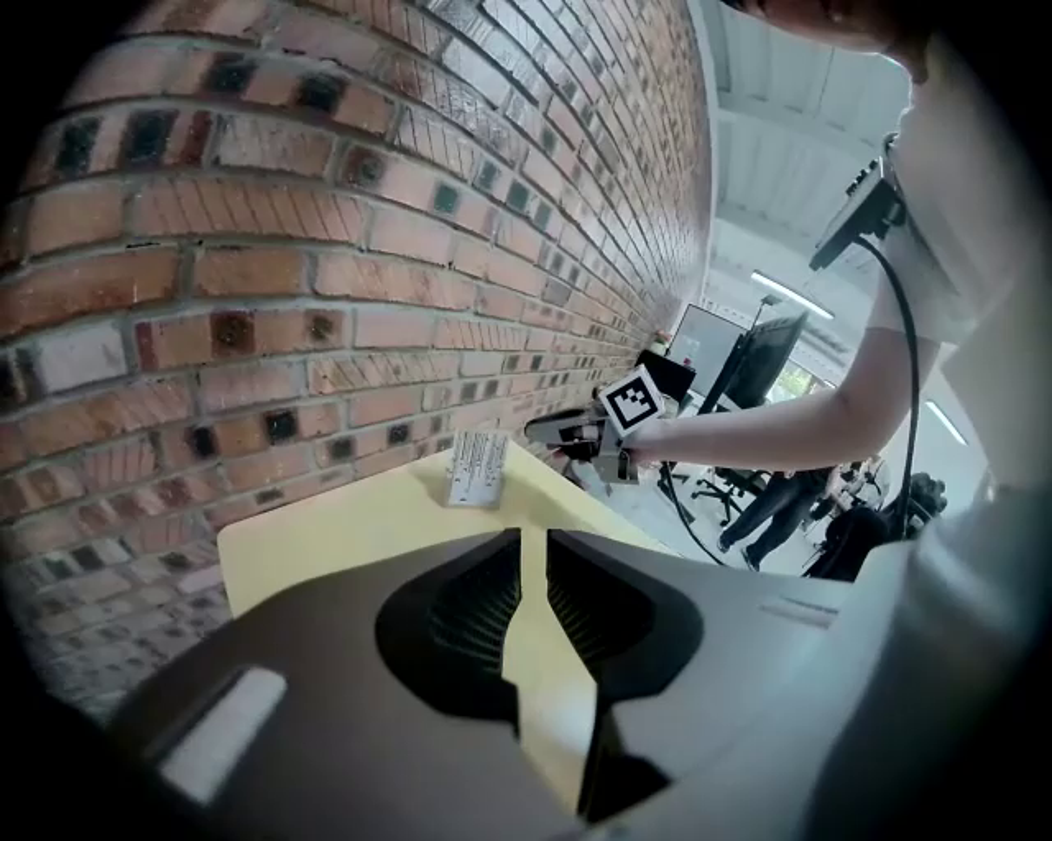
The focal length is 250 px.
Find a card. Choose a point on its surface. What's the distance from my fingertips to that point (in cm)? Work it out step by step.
Where the fingertips would meet: at (545, 527), depth ≈ 11.0 cm
Card: at (477, 470), depth ≈ 39.9 cm
Forward = object depth − fingertip depth = 39.9 − 11.0 = 28.9 cm
Right of the fingertips ≈ -9.2 cm
Down from the fingertips ≈ 4.1 cm
Distance = √(forward² + right² + down²) = √(28.9² + (-9.2)² + 4.1²) = 30.6 cm
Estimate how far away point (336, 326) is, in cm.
23.8
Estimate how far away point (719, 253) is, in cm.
258.1
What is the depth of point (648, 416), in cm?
29.1
